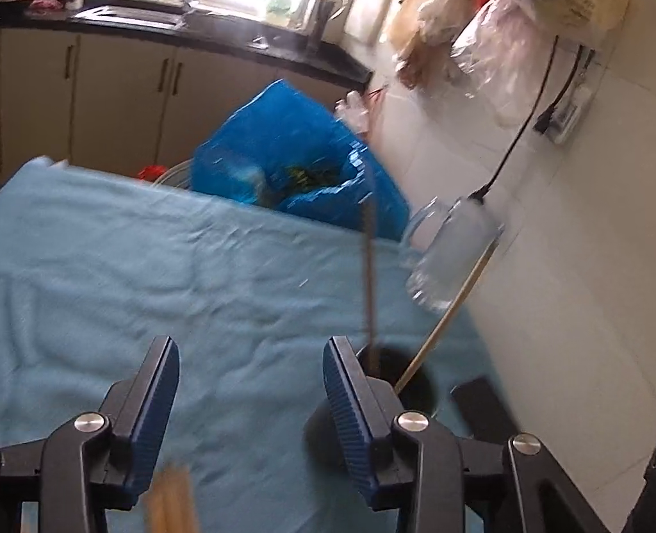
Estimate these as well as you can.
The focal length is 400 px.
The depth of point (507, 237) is 68.9 cm.
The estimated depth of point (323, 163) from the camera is 84.3 cm.
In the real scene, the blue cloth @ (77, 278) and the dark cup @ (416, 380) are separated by 34.5 cm, point to point.
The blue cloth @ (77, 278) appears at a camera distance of 34.8 cm.
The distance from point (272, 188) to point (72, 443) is 78.3 cm.
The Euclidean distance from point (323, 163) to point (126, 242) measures 52.2 cm.
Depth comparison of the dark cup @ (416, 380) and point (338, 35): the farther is point (338, 35).
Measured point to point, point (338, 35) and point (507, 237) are 142.8 cm apart.
